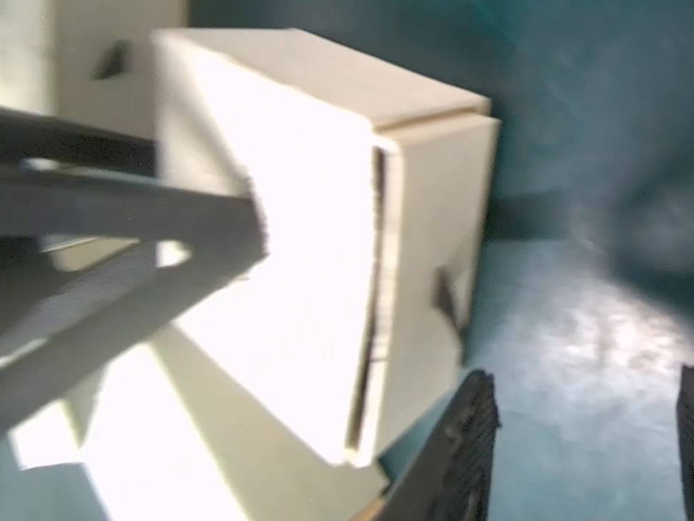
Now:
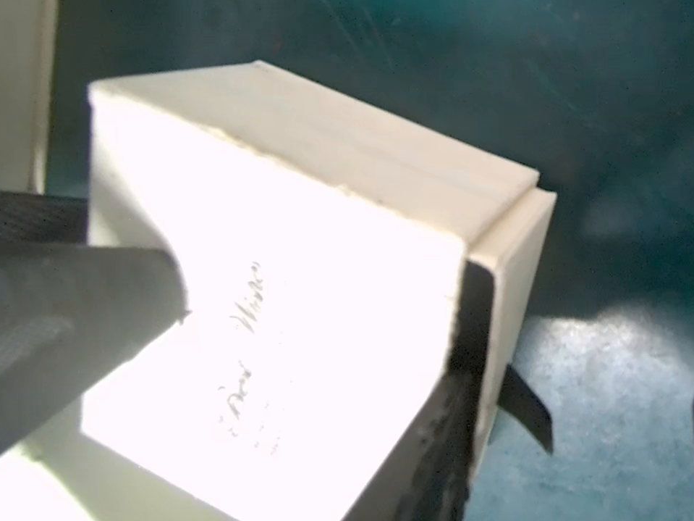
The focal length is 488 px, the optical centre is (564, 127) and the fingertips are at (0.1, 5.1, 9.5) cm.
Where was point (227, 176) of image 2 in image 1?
[233, 86]
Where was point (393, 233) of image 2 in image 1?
[323, 119]
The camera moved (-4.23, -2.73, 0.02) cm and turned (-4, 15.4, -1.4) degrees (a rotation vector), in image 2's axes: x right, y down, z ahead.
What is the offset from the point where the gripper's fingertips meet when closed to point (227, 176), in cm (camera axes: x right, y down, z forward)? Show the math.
Match in image 1: (233, 86)
Lens distortion: small
Without the rotation = (233, 86) rotated by (4, -15.4, 1.4) degrees = (-12, 23)
Parallax in x = -12 - 227 = -239 px
Pixels from centre = -12 - 564 = -576 px
Depth = (focal length * move right - pixels from centre * move ahead) / parallax = (488 * (-4.23) - (-576) * 0.02) / (-239) = (-2064.24 - (-11.52)) / (-239) = -2052.72 / (-239) = 8.6 cm
Right of the camera = (x - centre x) * depth / focal length = (227 - 564) * 8.6 / 488 = -5.9 cm
Down from the camera = (y - centre y) * depth / focal length = (176 - 127) * 8.6 / 488 = 0.9 cm
Offset = (right, down, depth) - fingertips = (-5.9, 0.9, 8.6) - (0.1, 5.1, 9.5) = (-6.0, -4.2, -0.9) cm
Is that point where the fingertips would close? no
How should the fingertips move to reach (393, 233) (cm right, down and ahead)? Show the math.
Match in image 1: (323, 119)
Lens distortion: small
Without the rotation = (323, 119) rotated by (4, -15.4, 1.4) degrees = (129, 71)
Parallax in x = 129 - 393 = -264 px
Pixels from centre = 129 - 564 = -435 px
Depth = (focal length * move right - pixels from centre * move ahead) / parallax = (488 * (-4.23) - (-435) * 0.02) / (-264) = (-2064.24 - (-8.7)) / (-264) = -2055.54 / (-264) = 7.8 cm
Right of the camera = (x - centre x) * depth / focal length = (393 - 564) * 7.8 / 488 = -2.7 cm
Down from the camera = (y - centre y) * depth / focal length = (233 - 127) * 7.8 / 488 = 1.7 cm
Offset = (right, down, depth) - fingertips = (-2.7, 1.7, 7.8) - (0.1, 5.1, 9.5) = (-2.8, -3.4, -1.7) cm
Is that point where the fingertips would close? no
